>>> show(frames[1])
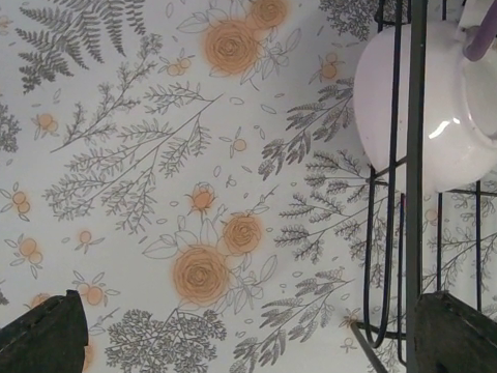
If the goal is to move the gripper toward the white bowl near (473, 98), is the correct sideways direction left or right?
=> right
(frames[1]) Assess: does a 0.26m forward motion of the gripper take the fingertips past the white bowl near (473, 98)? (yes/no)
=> yes
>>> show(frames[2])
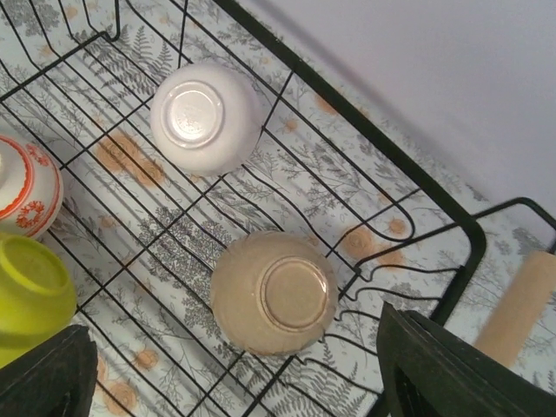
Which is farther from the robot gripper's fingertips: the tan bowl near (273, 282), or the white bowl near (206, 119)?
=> the white bowl
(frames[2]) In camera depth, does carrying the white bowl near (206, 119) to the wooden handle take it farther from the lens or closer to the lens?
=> closer
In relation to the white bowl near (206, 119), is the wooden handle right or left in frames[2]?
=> right
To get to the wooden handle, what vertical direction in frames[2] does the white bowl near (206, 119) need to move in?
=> down
